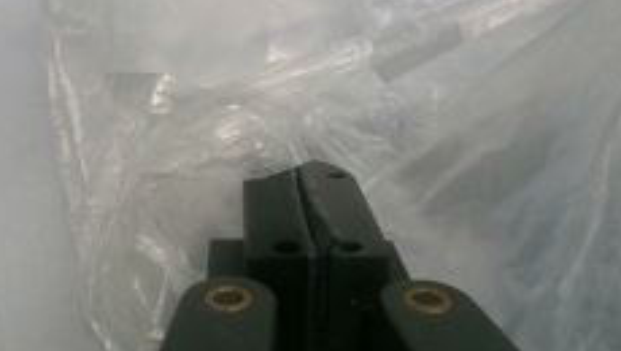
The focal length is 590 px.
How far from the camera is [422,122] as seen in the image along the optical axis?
4.76 inches

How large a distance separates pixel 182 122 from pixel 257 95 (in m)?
0.016

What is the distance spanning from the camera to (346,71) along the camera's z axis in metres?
0.122

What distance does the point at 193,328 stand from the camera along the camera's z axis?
0.220 feet

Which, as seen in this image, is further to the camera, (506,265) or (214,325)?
(506,265)

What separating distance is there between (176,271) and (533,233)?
0.226 feet

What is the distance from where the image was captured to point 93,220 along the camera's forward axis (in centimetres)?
9.9

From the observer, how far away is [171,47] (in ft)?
0.392

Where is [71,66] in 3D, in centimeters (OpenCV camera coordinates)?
(-4.8, -2.2, 11.6)

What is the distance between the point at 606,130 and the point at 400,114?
4.8cm

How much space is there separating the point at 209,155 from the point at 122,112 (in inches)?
0.79

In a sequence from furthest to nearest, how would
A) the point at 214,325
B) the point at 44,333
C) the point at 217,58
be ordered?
the point at 217,58 > the point at 44,333 > the point at 214,325

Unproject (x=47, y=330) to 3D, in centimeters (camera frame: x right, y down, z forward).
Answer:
(-4.7, 2.8, 9.9)

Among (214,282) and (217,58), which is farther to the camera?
(217,58)

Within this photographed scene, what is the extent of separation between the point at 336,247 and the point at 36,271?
0.193 ft

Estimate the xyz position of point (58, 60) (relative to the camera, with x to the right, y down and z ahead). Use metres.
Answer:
(-0.052, -0.024, 0.118)

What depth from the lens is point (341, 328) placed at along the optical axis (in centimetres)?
8.0

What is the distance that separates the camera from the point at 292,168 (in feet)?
0.351

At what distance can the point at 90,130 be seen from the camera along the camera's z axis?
0.349 ft

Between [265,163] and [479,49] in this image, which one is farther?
[479,49]

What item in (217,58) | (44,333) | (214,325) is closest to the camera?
(214,325)

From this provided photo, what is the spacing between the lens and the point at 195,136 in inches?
4.20

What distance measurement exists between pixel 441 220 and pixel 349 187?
25 millimetres
